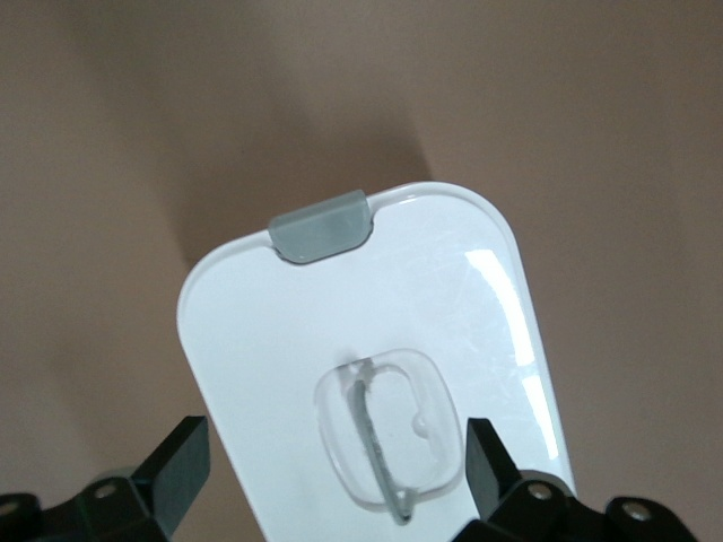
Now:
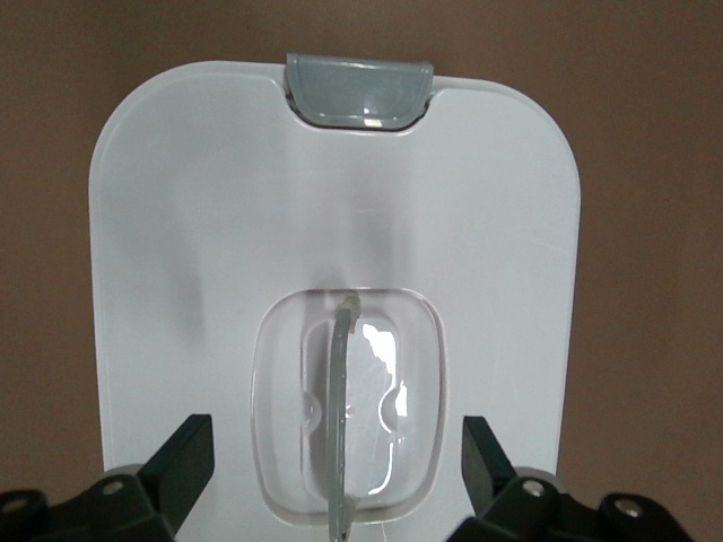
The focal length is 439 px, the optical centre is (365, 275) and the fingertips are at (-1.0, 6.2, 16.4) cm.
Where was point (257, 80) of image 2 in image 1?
[254, 250]
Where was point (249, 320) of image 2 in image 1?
[304, 396]
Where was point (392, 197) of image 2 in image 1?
[370, 290]
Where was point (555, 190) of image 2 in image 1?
[490, 247]
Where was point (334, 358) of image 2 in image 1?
[358, 411]
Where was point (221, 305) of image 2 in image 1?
[285, 393]
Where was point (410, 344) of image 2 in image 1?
[419, 380]
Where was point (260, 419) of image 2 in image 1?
[334, 452]
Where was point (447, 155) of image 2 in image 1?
[399, 249]
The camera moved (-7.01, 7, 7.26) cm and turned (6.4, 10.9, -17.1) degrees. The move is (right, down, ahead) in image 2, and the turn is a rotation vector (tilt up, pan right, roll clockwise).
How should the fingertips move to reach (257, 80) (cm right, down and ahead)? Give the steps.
Match in image 1: (254, 250)
Lens distortion: small
Without the rotation = (254, 250) rotated by (-6.4, -10.9, 17.1) degrees = (167, 252)
Disparity in y = 252 - 80 = 172 px
Pixels from centre = 252 - 275 = -23 px
Depth = (focal length · move down - pixels from centre · move ahead) / disparity = (439 · 7 - (-23) · 7.26) / 172 = (3073 - (-166.98)) / 172 = 3239.98 / 172 = 18.8 cm
Right of the camera = (x - centre x) · depth / focal length = (257 - 365) · 18.8 / 439 = -4.6 cm
Down from the camera = (y - centre y) · depth / focal length = (80 - 275) · 18.8 / 439 = -8.4 cm
Offset = (right, down, depth) - fingertips = (-4.6, -8.4, 18.8) - (-1.0, 6.2, 16.4) = (-3.6, -14.6, 2.4) cm
Between the fingers? no
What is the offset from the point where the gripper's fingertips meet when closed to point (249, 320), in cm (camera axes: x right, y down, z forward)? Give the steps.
Match in image 1: (304, 396)
Lens distortion: small
Without the rotation = (304, 396) rotated by (-6.4, -10.9, 17.1) degrees = (168, 419)
Disparity in y = 419 - 320 = 99 px
Pixels from centre = 419 - 275 = 144 px
Depth = (focal length · move down - pixels from centre · move ahead) / disparity = (439 · 7 - 144 · 7.26) / 99 = (3073 - 1045.44) / 99 = 2027.56 / 99 = 20.5 cm
Right of the camera = (x - centre x) · depth / focal length = (249 - 365) · 20.5 / 439 = -5.4 cm
Down from the camera = (y - centre y) · depth / focal length = (320 - 275) · 20.5 / 439 = 2.1 cm
Offset = (right, down, depth) - fingertips = (-5.4, 2.1, 20.5) - (-1.0, 6.2, 16.4) = (-4.4, -4.1, 4.1) cm
Between the fingers? no
